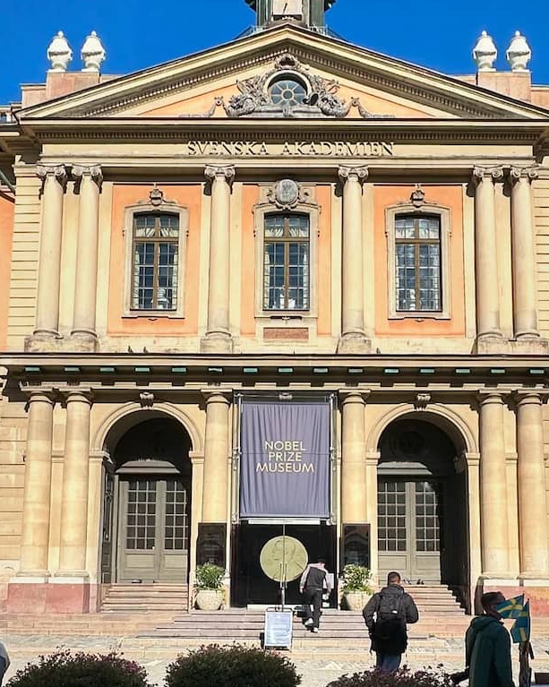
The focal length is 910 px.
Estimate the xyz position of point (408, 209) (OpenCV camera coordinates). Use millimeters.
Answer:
(3642, -3627, 24940)

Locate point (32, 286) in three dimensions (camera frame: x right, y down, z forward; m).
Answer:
(-6.52, -1.53, 24.98)

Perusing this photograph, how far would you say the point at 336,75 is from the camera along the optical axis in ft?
83.5

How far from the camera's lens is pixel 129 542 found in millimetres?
24610

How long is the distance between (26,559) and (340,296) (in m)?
10.4

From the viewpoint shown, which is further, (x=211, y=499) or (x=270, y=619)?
(x=211, y=499)

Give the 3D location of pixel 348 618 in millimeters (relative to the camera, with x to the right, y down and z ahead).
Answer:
(1689, 6252, 20447)

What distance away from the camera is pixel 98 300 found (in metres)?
24.6

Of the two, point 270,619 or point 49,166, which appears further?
point 49,166

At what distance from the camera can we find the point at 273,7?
35246 millimetres

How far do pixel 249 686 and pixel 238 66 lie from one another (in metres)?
18.2

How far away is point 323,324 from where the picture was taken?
2431cm

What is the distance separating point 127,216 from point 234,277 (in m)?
3.41

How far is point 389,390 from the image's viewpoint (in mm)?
23296

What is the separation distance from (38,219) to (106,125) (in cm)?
317

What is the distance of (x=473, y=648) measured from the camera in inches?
341

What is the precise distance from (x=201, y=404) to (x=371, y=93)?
9.68 metres

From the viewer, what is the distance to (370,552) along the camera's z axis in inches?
878

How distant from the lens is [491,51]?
26.6 meters

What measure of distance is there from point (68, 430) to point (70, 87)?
968cm
